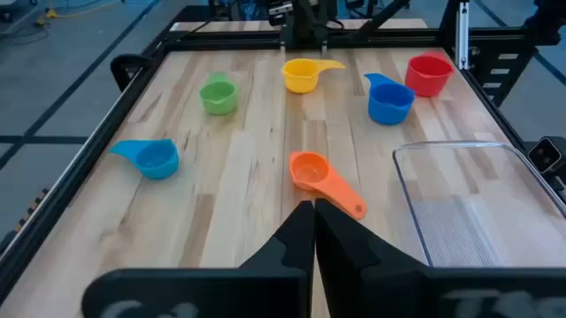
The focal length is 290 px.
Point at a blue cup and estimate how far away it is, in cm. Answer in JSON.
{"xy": [392, 96], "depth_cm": 55.1}
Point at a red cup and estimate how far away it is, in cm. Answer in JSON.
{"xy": [429, 70], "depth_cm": 60.2}
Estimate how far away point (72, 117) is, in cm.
196.7
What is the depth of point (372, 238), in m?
0.072
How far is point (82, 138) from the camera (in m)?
1.811
